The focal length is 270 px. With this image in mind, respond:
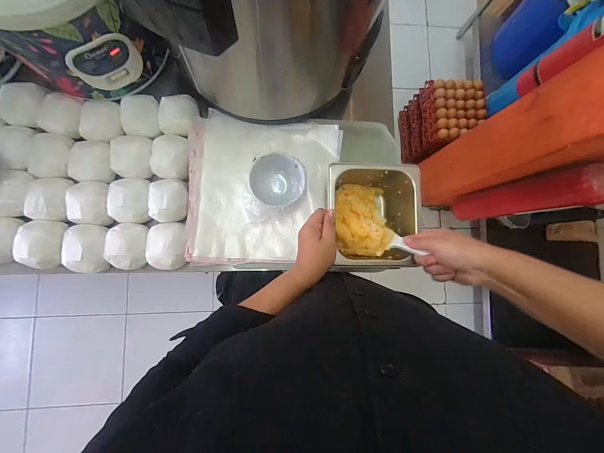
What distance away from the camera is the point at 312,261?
40.6 cm

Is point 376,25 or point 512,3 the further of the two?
point 512,3

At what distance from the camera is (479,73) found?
1372 mm

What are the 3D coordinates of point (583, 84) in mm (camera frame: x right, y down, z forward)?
(642, -323, 609)

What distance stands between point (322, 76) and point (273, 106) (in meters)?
0.11

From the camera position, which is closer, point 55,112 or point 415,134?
point 55,112

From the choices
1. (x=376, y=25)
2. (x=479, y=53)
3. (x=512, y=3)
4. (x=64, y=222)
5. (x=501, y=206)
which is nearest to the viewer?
(x=376, y=25)

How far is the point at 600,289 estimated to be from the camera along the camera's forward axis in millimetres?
266

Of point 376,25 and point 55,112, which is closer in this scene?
point 376,25

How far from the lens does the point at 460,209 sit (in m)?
1.15

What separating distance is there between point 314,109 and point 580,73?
63.4cm

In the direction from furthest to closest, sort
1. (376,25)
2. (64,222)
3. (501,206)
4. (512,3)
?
(512,3)
(501,206)
(64,222)
(376,25)

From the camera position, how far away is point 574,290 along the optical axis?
0.920ft

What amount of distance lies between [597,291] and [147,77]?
0.71m

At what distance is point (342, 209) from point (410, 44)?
5.130 ft

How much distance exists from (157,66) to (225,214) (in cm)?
30.0

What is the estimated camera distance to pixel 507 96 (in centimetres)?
112.5

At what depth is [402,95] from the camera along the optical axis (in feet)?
4.96

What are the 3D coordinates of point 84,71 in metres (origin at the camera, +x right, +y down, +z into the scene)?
(-0.341, -0.243, 0.419)

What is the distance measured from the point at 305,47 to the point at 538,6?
4.132 ft

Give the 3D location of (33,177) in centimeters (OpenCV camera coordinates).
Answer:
(-47.5, -8.7, 47.4)

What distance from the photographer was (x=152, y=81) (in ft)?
1.67

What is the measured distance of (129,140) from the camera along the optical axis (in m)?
0.48
